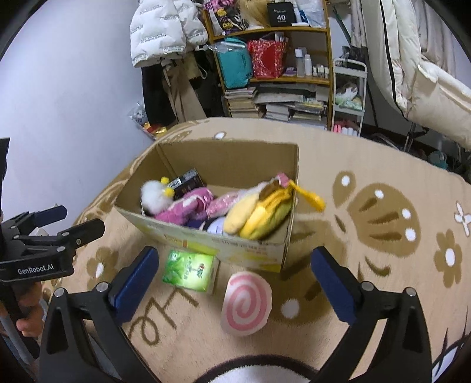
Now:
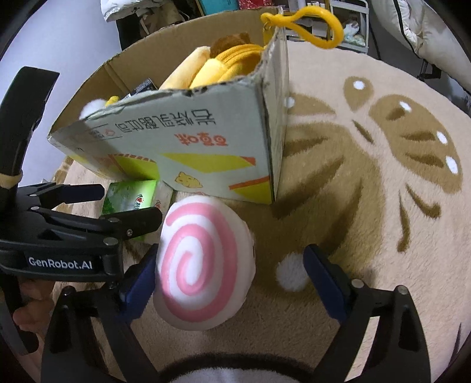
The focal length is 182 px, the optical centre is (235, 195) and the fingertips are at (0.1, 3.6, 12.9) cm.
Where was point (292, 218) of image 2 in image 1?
[291, 280]
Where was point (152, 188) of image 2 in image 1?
[211, 261]
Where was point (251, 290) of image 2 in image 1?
[268, 317]
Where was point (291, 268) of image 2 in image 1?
[289, 307]
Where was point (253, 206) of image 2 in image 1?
[269, 273]
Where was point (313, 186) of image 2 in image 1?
[304, 262]
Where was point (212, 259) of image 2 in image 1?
[255, 301]
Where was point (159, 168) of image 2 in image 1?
[219, 252]
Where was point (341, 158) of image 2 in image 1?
[323, 244]
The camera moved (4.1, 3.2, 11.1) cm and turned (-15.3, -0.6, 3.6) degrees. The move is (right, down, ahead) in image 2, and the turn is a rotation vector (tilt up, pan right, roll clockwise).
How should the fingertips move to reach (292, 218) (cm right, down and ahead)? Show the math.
In image 1: (291, 280)
Lens distortion: too large to triangulate
Depth by eye: about 13.5 cm
Right of the camera: about 4.4 cm
Down from the camera: about 1.8 cm
From the fingertips = (right, down, depth) - fingertips = (4.4, 1.8, 13.5) - (0.1, 3.6, 12.9) = (4.3, -1.8, 0.6) cm
Would the fingertips close on that exact spot? maybe
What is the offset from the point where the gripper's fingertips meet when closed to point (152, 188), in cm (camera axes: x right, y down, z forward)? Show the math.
In image 1: (211, 261)
Lens distortion: small
Corrected for the turn = (211, 261) rotated by (15.3, 0.6, -3.6) degrees = (217, 211)
Shift in x = 217 - 152 = 65 px
Pixels from centre = 217 - 235 = -18 px
Depth = (focal length * move right - pixels from centre * move ahead) / shift = (182 * 4.1 - (-18) * 11.1) / 65 = (746.2 - (-199.8)) / 65 = 946 / 65 = 14.6 cm
Right of the camera: about -7.1 cm
Down from the camera: about -0.6 cm
From the fingertips = (right, down, depth) - fingertips = (-7.1, -0.6, 14.6) - (0.1, 3.6, 12.9) = (-7.2, -4.2, 1.7) cm
Would the fingertips close on that exact spot? no
